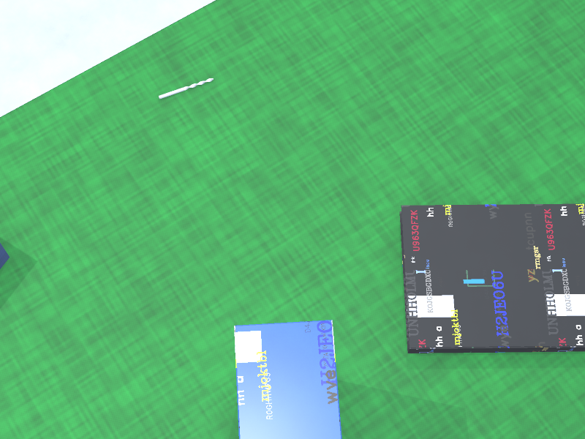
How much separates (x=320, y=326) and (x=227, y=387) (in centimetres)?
17.3

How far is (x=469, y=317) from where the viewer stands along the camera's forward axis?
35.27 inches

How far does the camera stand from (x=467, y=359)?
2.943ft

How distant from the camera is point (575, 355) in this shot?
899 mm

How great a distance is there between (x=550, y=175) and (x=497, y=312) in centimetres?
14.9

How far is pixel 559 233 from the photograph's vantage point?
92.6 cm

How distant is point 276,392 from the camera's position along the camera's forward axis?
724 mm

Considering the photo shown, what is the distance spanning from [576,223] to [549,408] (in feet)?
0.537

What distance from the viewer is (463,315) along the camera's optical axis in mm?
897

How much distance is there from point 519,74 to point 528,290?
22.0cm

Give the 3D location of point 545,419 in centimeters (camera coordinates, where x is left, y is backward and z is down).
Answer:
(-20.8, -87.8, 16.4)

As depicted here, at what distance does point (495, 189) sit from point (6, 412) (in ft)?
1.517

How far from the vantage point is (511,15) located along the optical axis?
3.378ft

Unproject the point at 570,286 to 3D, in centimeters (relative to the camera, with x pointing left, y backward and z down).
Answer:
(-23.6, -90.8, 5.7)

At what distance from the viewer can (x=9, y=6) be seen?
6.881ft

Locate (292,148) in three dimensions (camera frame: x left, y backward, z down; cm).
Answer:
(0.0, -97.2, -6.5)

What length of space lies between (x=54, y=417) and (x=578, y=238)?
467 mm

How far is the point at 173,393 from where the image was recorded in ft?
2.898
